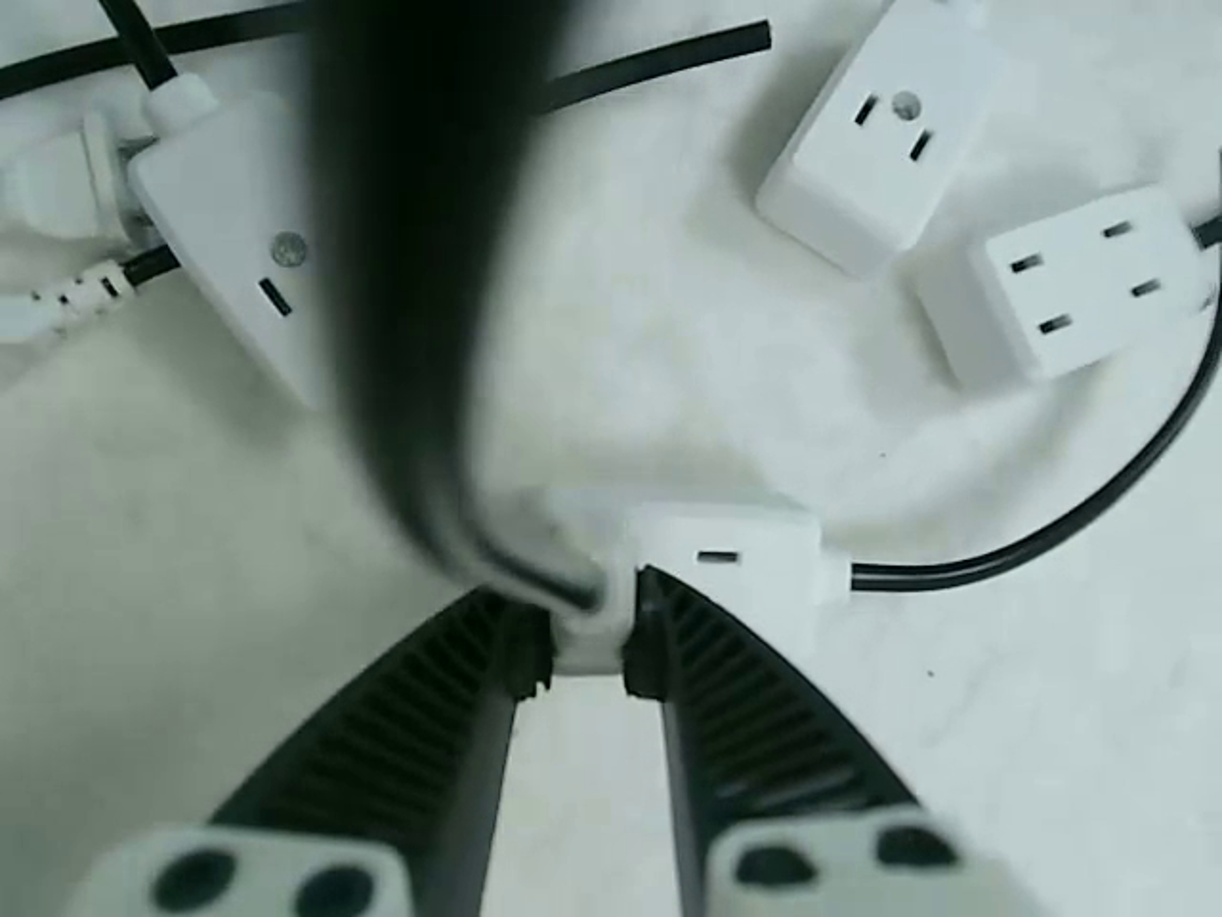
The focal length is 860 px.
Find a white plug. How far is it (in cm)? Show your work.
Position in the image: (863, 172)
Edge pixels: (830, 84), (957, 165)
Span in the image = sqrt((957 - 830)^2 + (165 - 84)^2) = 151 px
Real span: about 3.0 cm
Depth = focal length * real span / span in the image = 860 * 3.0 / 151 = 17.1 cm
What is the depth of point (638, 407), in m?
0.18
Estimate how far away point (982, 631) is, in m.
0.19
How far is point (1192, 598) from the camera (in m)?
0.20
